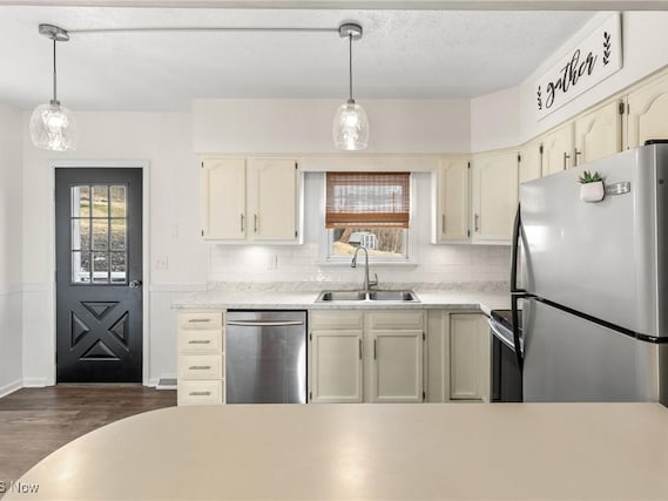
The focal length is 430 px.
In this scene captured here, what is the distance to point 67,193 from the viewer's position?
401 cm

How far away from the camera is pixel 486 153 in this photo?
3.33 m

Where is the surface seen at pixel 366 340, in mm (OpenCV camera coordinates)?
(240, 653, 3124)

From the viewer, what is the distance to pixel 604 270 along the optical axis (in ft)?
4.02

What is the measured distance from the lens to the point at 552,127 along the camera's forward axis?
2.61 metres

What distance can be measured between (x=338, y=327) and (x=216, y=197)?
142 cm

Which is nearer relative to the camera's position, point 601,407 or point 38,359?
point 601,407

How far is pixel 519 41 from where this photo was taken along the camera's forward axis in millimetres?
2456

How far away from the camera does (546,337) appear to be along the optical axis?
61.8 inches

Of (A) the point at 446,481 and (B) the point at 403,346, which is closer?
(A) the point at 446,481

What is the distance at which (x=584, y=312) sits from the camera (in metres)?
1.33

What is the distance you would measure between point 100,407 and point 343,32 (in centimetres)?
331

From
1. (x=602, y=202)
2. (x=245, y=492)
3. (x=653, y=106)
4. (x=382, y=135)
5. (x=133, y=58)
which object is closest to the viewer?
(x=245, y=492)

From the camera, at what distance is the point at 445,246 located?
3771 mm

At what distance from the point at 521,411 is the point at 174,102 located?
3.60m

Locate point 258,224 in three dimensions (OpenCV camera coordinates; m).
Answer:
(-0.59, -0.21, 3.47)

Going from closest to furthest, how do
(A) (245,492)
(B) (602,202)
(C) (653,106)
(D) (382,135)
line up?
(A) (245,492)
(B) (602,202)
(C) (653,106)
(D) (382,135)

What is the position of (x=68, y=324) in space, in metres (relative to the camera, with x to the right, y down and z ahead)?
(-2.41, 0.67, 4.03)

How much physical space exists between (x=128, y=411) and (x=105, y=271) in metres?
1.29

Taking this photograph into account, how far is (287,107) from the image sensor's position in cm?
347

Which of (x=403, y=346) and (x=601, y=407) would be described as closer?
(x=601, y=407)

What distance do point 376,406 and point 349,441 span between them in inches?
8.3

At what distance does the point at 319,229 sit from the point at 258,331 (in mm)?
1119
